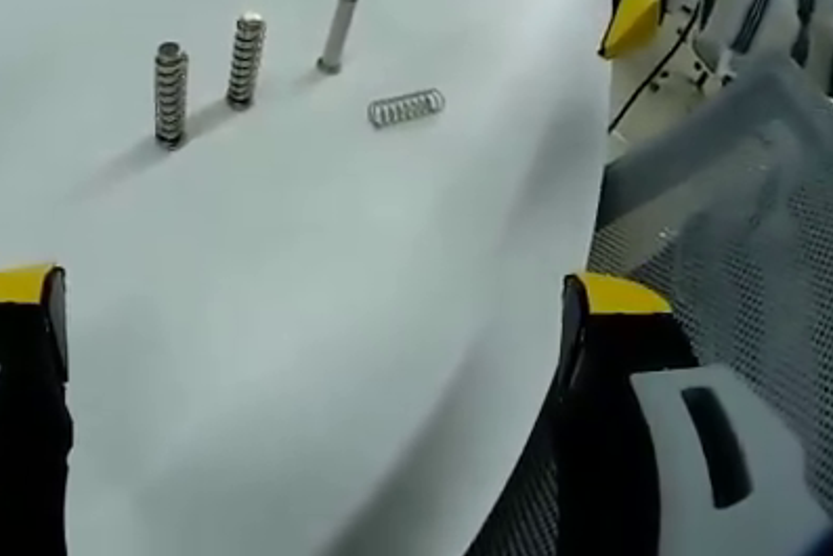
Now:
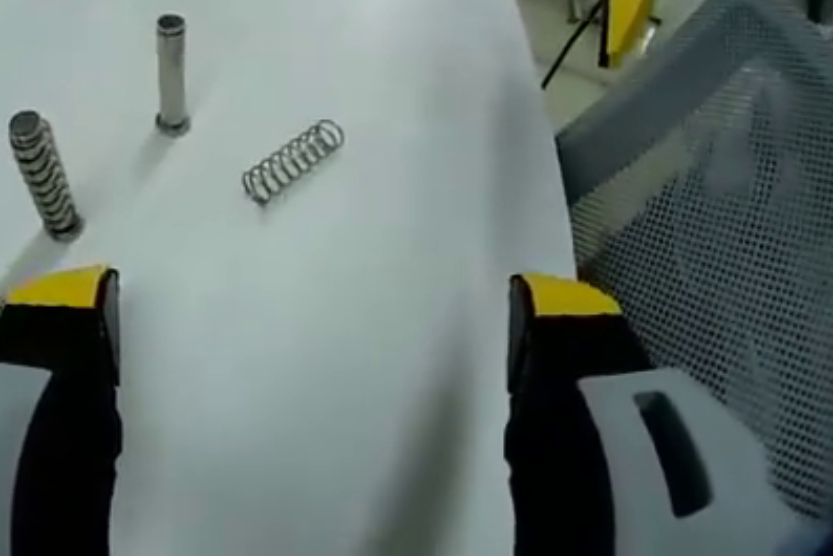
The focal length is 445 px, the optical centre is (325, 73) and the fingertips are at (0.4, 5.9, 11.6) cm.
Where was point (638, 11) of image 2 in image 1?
[631, 29]
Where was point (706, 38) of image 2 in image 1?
[735, 102]
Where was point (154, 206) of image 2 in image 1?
[304, 109]
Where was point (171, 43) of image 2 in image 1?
[345, 11]
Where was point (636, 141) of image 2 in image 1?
[664, 180]
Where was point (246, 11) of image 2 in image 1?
[396, 12]
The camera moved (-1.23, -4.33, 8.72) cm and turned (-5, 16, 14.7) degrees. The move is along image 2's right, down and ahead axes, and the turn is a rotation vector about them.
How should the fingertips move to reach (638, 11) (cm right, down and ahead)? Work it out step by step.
Same point in image 1: (631, 29)
Lens distortion: too large to triangulate
Estimated depth ≈ 12.3 cm
Right of the camera ≈ 10.7 cm
Down from the camera ≈ -2.1 cm
Offset = (right, down, depth) - fingertips = (10.7, -2.1, 12.3) - (0.4, 5.9, 11.6) = (10.3, -8.0, 0.7) cm
Between the fingers? no
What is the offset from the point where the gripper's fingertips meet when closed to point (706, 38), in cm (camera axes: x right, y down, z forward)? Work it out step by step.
Same point in image 1: (735, 102)
Lens distortion: too large to triangulate
Estimated depth ≈ 18.3 cm
Right of the camera ≈ 21.6 cm
Down from the camera ≈ -2.0 cm
Offset = (right, down, depth) - fingertips = (21.6, -2.0, 18.3) - (0.4, 5.9, 11.6) = (21.2, -7.9, 6.7) cm
Between the fingers? no
